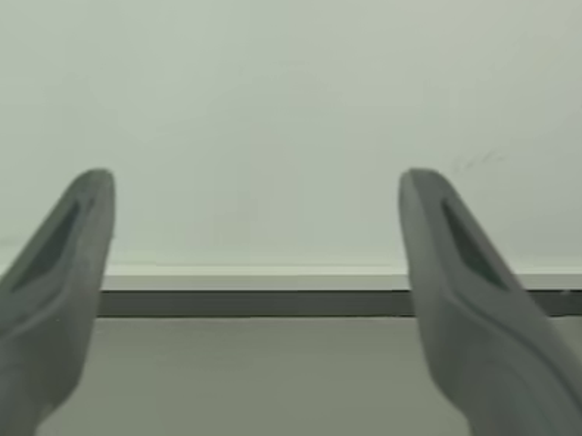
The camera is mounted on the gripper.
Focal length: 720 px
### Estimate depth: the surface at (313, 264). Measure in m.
0.801m

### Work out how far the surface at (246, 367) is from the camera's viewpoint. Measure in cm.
78.0cm

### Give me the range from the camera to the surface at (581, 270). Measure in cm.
84.3cm

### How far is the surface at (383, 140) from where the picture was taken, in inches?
28.5in

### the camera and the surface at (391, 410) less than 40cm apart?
Nope

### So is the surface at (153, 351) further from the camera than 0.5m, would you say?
Yep

